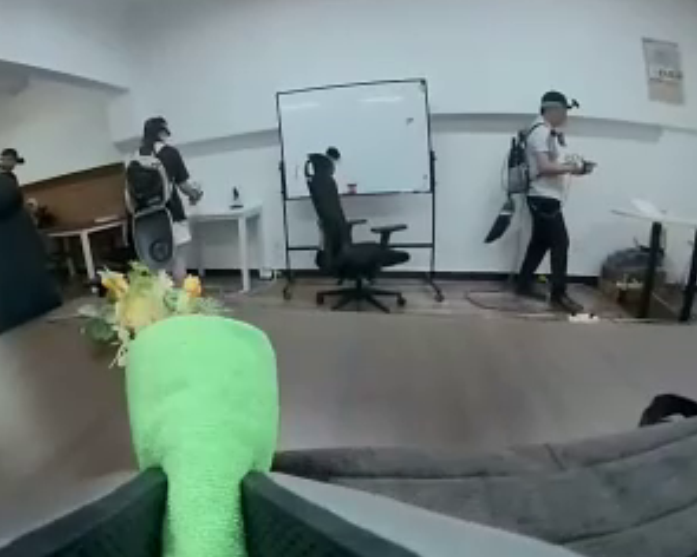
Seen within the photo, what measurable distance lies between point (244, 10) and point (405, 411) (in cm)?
364.4

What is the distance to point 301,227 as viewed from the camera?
3.29 m

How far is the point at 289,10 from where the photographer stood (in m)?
2.79

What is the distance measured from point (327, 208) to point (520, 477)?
7.166ft

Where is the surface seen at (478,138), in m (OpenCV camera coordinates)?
(1.129, -1.150, 3.069)

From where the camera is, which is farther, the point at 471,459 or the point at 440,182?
the point at 440,182

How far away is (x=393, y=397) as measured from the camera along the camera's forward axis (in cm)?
36.2

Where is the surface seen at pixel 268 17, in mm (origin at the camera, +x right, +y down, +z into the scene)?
(-538, -2344, 2804)

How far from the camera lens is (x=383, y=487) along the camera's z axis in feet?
0.58

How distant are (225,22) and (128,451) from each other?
12.123 feet

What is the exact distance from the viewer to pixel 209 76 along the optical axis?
116.06 inches

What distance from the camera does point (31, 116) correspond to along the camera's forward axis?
3028 millimetres

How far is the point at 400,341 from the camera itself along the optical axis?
1.606 feet

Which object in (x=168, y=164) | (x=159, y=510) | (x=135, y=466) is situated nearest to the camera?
(x=159, y=510)

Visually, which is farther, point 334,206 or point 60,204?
point 60,204

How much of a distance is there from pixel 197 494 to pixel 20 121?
5.36m

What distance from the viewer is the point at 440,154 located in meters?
3.12

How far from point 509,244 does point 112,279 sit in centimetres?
333.8

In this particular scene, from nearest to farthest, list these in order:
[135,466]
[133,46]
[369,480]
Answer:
[369,480], [135,466], [133,46]

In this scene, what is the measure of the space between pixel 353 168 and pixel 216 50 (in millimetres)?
1713

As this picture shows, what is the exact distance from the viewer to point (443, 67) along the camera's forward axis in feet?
9.49

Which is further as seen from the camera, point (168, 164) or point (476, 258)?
point (476, 258)

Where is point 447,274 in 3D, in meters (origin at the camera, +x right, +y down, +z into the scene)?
(0.890, -0.034, 3.387)
